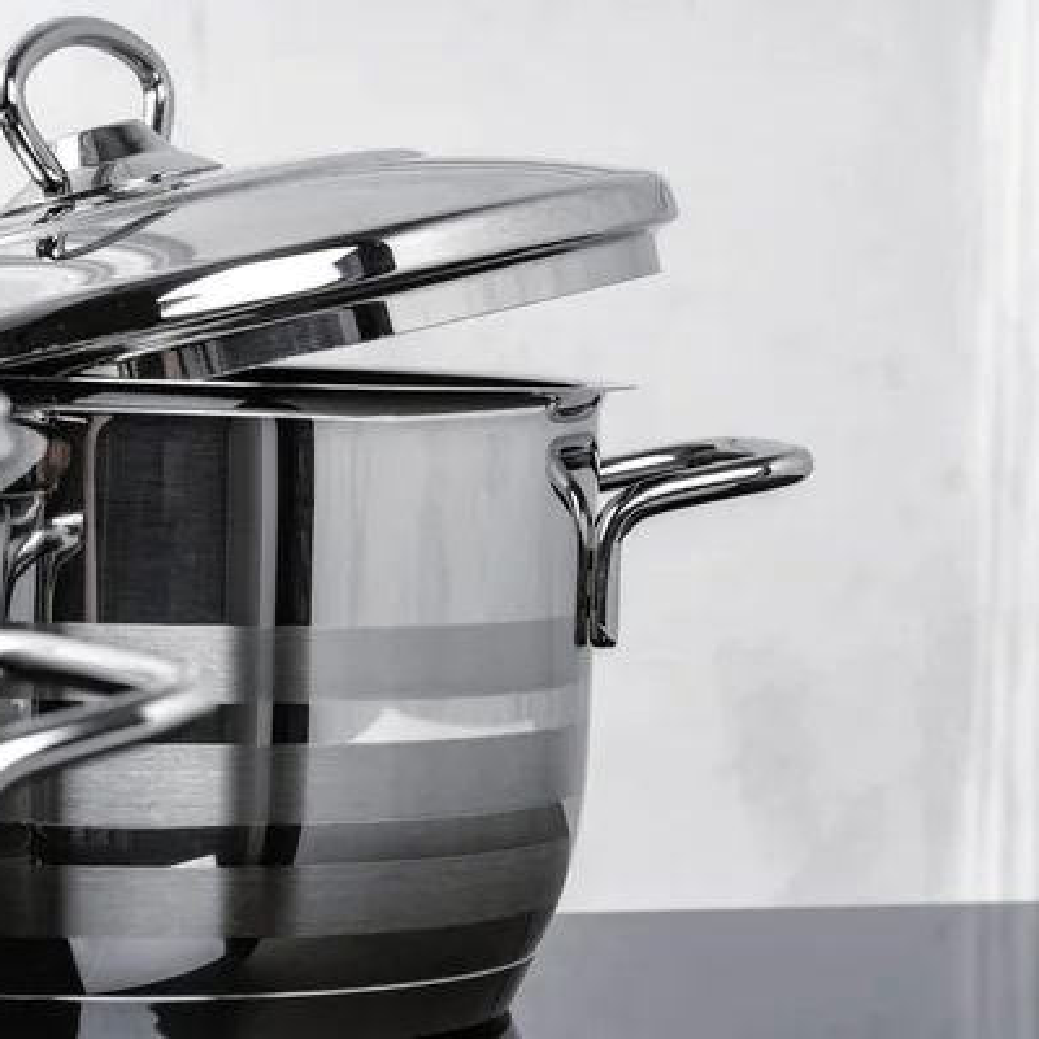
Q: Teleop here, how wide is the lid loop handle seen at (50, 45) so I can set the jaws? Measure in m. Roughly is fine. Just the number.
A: 0.05
